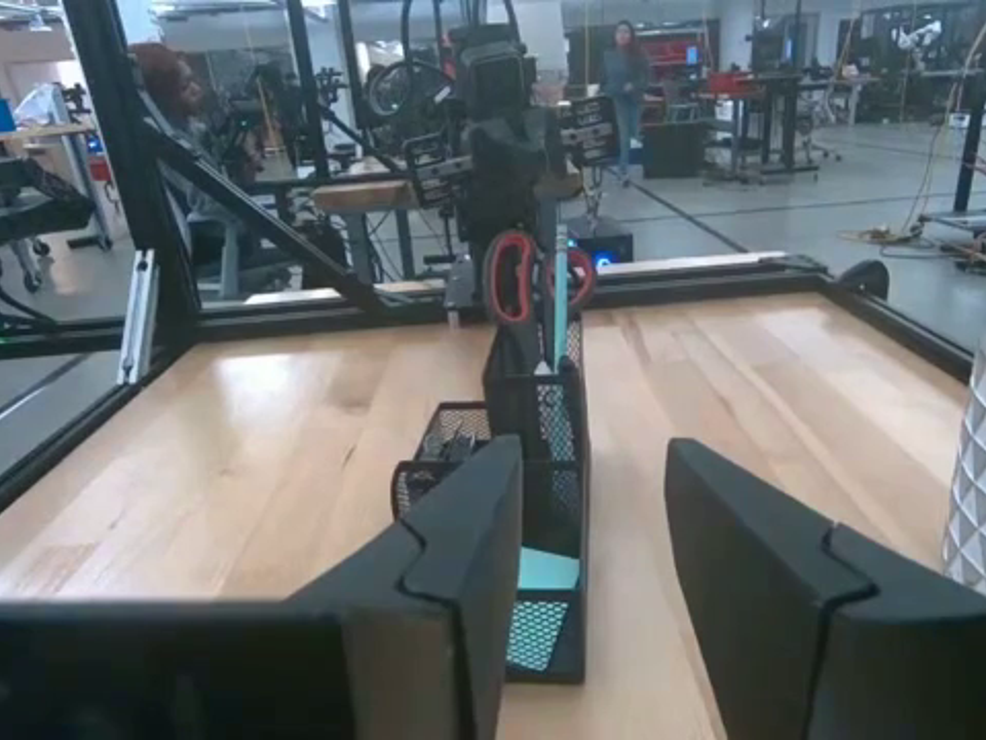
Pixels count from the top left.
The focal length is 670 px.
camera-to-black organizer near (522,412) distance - 35 cm
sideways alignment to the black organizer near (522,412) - 2 cm left
